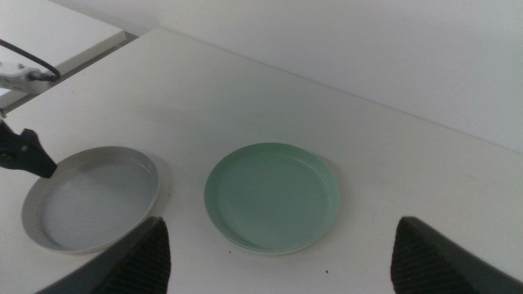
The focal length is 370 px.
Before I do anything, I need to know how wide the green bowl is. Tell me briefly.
Roughly 18.8 cm.

